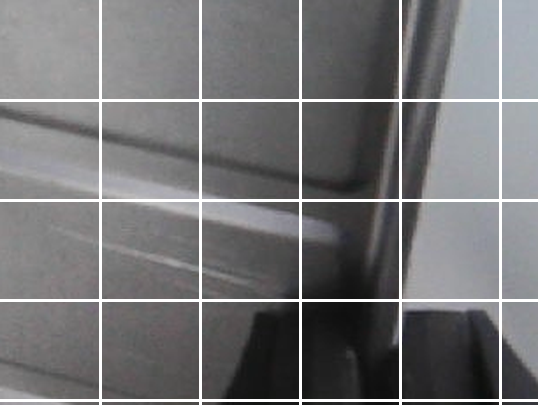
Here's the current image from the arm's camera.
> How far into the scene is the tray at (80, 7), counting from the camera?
Around 0.114 m.
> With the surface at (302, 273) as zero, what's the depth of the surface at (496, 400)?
Around -0.030 m.
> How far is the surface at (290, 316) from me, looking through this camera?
Around 0.106 m.
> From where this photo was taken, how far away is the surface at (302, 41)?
Around 0.107 m.
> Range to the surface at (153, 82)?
Around 0.116 m.
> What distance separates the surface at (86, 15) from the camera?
Around 0.114 m.
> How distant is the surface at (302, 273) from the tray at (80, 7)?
Around 0.045 m.
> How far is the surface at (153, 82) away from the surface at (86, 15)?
Around 0.012 m.
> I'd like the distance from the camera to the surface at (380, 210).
Around 0.109 m.
